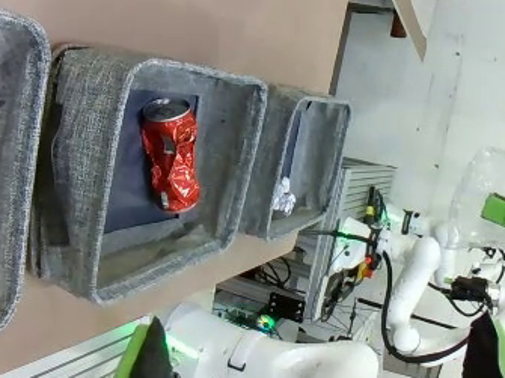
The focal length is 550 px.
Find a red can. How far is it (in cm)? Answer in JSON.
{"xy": [169, 128], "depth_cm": 55.4}
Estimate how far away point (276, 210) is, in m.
0.930
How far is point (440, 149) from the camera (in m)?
3.558
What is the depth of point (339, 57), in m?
3.767
